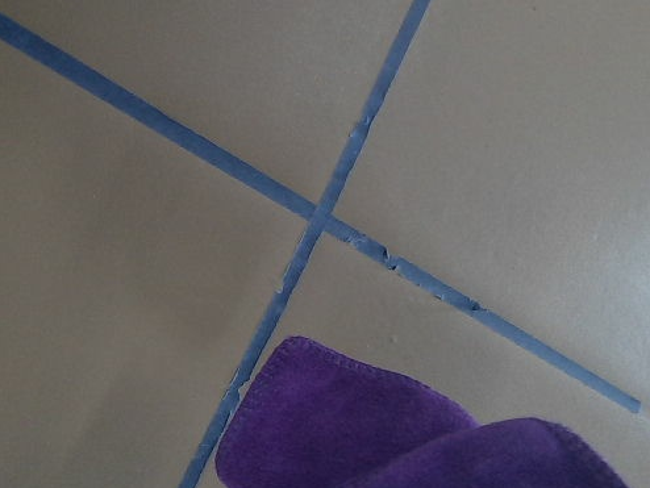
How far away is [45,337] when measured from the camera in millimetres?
280

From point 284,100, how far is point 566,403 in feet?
0.98

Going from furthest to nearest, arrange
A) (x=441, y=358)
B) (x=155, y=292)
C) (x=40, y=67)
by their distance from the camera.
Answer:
(x=441, y=358) → (x=155, y=292) → (x=40, y=67)

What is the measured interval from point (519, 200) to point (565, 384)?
0.467 ft

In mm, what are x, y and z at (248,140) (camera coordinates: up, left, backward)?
(54, 40, -319)

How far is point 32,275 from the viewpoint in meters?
0.28

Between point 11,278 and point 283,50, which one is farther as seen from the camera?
point 283,50

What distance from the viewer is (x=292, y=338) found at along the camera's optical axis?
1.038 feet

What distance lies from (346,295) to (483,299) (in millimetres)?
103

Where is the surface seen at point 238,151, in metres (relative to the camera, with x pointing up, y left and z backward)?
(0.048, 0.045, -0.317)

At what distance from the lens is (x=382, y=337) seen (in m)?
0.37

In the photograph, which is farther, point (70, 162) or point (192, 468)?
point (192, 468)

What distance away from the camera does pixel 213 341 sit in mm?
319

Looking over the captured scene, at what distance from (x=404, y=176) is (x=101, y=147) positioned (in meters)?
0.17

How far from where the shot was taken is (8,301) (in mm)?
271

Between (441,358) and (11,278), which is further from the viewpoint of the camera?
(441,358)

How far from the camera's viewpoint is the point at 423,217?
375 millimetres

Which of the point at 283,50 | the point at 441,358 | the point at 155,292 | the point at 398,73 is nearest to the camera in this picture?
the point at 155,292

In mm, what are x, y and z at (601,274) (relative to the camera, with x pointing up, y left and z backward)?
(-22, -200, -454)

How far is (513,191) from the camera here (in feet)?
1.34

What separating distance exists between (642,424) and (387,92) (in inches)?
13.51

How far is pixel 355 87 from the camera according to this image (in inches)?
13.61
